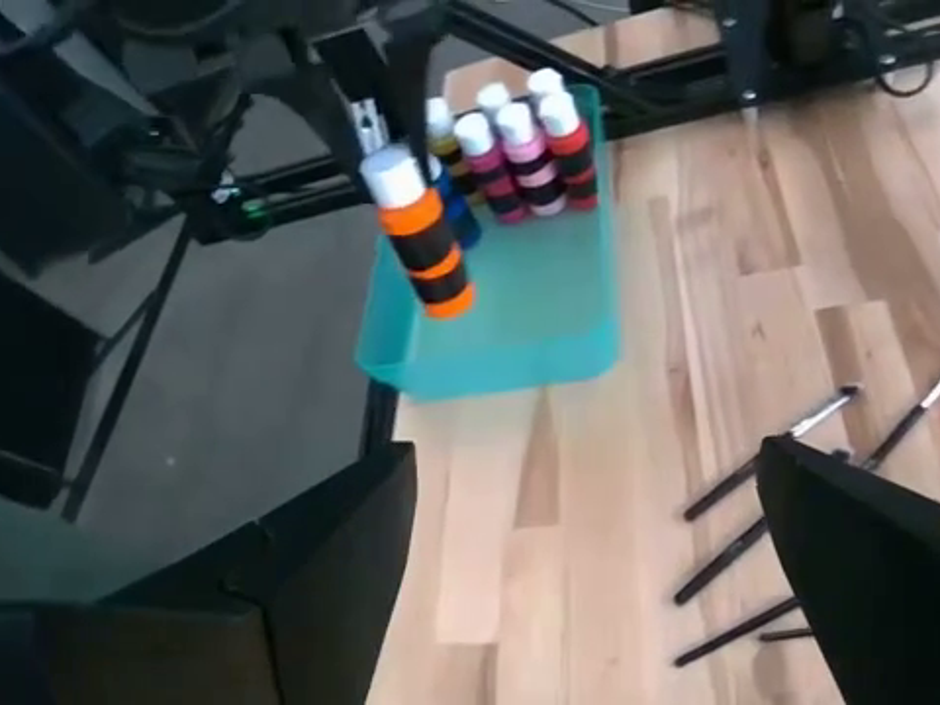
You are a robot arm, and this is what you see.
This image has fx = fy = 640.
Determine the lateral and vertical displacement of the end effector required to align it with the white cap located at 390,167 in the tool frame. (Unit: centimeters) left 8.4; up 3.3
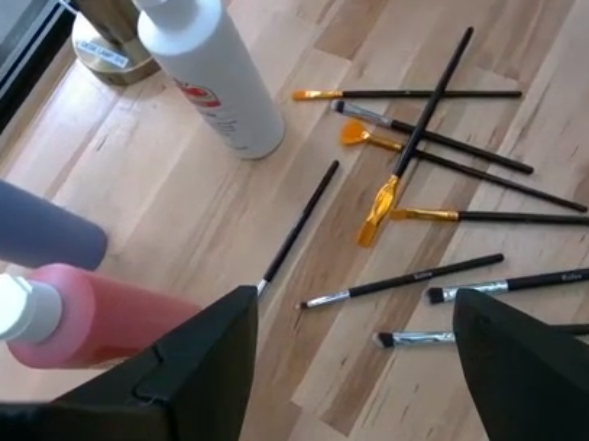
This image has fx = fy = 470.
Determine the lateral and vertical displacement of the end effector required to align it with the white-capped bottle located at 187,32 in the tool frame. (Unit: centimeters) left 7.6; up 7.1
